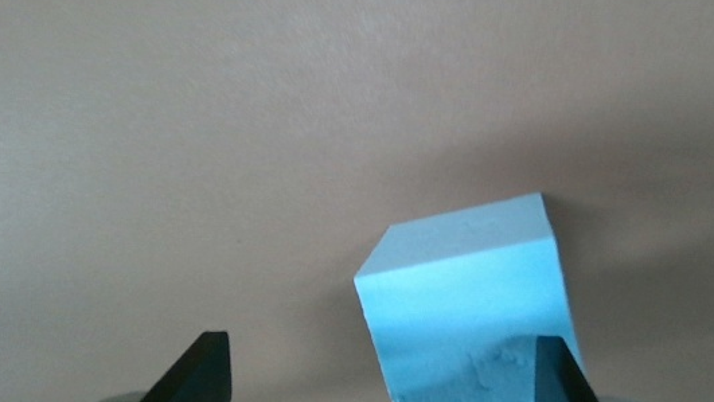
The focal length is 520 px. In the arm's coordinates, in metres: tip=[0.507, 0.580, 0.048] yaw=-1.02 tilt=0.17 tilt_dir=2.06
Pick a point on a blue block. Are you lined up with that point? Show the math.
Blue block: pixel (459, 288)
Spot straight below the gripper: (387, 346)
Error right in the picture ~ 0.024 m
Error up in the picture ~ 0.024 m
Picture right, in the arm's axes = (cos(yaw), sin(yaw)) = (cos(-1.02), sin(-1.02)) = (0.523, -0.852)
Picture up, in the arm's axes = (-sin(yaw), cos(yaw)) = (0.852, 0.523)
Move = error right * picture right + error up * picture up = 0.024 * (0.523, -0.852) + 0.024 * (0.852, 0.523) = (0.033, -0.008) m
New position = tip + move = (0.507, 0.580) + (0.033, -0.008) = (0.540, 0.572) m
Length of the move = sqrt(0.033**2 + (-0.008)**2) = 0.034 m
Lined up (within 0.02 m)? 0.034 >= 0.02, so no
